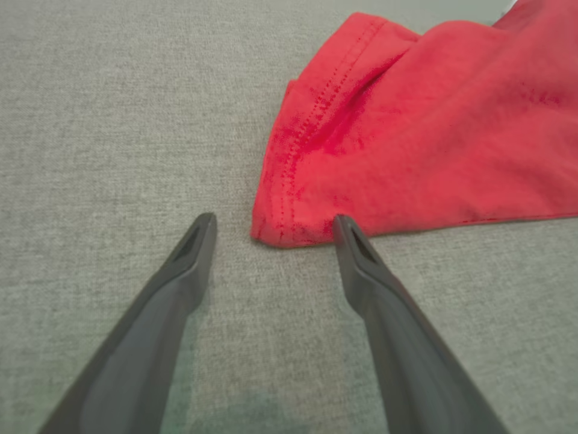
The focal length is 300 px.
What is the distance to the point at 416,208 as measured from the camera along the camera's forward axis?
0.409 ft

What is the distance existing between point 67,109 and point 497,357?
7.83 inches

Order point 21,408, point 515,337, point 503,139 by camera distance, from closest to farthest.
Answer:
point 21,408, point 515,337, point 503,139

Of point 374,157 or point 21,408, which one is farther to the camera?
point 374,157

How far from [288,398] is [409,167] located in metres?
0.098

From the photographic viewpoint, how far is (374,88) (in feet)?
0.473

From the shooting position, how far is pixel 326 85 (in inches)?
5.19

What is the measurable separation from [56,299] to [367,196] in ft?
0.370

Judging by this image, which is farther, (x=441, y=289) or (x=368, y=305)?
(x=441, y=289)

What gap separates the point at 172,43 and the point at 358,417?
20.0 centimetres

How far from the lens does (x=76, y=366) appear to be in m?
0.078

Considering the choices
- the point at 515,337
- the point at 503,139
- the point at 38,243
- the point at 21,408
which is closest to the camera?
the point at 21,408

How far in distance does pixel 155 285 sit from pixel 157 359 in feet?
0.061

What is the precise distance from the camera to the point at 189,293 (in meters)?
0.080

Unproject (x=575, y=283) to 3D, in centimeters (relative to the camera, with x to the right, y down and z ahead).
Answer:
(12.2, 2.8, 13.1)

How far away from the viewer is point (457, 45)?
16.5 cm

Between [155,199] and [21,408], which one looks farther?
[155,199]

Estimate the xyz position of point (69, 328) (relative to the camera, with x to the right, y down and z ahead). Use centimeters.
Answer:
(-6.5, 3.3, 8.2)

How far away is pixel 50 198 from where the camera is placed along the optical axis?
0.099 meters

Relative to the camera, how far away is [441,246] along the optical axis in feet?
0.410

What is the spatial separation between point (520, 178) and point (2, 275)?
0.689ft

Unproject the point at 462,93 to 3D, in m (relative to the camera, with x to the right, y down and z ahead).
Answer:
(0.083, -0.059, 0.144)

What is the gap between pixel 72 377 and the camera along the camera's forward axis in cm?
7.6
